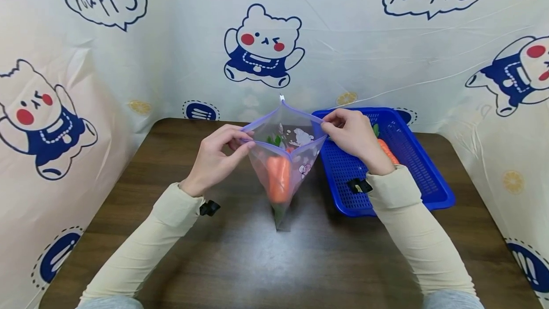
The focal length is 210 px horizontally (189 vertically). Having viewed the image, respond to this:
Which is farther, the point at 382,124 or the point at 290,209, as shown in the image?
the point at 382,124

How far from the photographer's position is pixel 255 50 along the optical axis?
48.7 cm

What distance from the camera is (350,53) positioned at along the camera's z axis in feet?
1.537

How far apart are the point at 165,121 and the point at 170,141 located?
5.36 inches

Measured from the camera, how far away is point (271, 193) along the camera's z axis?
0.463 meters

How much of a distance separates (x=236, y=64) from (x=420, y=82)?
0.485m

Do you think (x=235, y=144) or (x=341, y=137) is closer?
(x=341, y=137)

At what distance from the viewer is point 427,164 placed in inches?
19.43

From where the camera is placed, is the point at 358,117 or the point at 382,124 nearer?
the point at 358,117

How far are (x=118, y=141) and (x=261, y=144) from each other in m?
0.491

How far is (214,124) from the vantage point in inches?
29.94

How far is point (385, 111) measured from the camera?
24.33 inches

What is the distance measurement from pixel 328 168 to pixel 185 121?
1.808 feet

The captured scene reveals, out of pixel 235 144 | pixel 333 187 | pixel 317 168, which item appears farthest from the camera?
pixel 317 168

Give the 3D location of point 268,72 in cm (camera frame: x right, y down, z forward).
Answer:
(-1.6, -23.8, 54.0)

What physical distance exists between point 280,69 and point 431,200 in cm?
50.9

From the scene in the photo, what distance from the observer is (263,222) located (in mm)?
513

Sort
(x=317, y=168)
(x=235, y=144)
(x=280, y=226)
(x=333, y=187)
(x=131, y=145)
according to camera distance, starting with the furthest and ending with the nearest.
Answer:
(x=131, y=145) → (x=317, y=168) → (x=280, y=226) → (x=333, y=187) → (x=235, y=144)

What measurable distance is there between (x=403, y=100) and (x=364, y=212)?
0.398 meters

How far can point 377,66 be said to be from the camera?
1.628 ft

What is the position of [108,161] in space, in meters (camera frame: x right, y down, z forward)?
(-0.426, 0.020, 0.552)

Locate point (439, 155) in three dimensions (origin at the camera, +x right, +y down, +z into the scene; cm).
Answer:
(54.0, 0.2, 65.8)

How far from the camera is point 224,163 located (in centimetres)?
33.2
